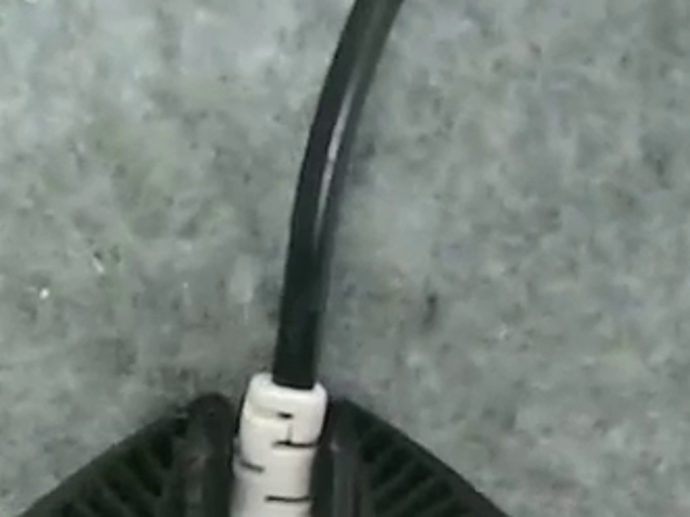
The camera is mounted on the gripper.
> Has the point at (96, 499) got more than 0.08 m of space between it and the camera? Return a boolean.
true
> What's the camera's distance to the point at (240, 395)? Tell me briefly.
Roughly 0.115 m from the viewpoint.
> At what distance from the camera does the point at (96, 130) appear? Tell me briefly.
It's roughly 0.102 m from the lens.
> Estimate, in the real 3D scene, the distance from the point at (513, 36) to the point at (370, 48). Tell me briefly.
Somewhere around 0.019 m.
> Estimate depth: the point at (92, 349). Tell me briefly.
Looks like 0.110 m.
